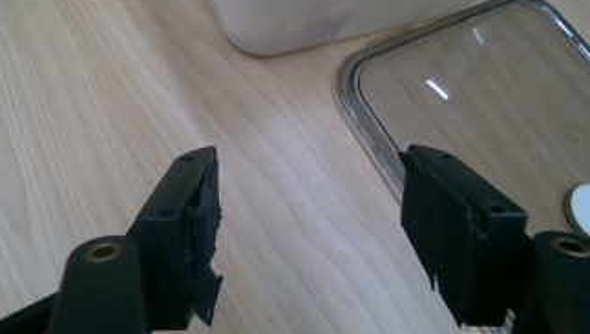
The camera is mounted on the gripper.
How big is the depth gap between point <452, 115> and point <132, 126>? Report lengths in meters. Around 0.051m
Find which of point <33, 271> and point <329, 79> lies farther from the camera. Point <329, 79>
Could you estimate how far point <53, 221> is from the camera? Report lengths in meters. Around 0.169m
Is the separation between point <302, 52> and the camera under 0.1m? Nope
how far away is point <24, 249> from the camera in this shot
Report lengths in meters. Around 0.162m
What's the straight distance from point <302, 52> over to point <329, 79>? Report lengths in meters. Around 0.023m
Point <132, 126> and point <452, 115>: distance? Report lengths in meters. Around 0.182m
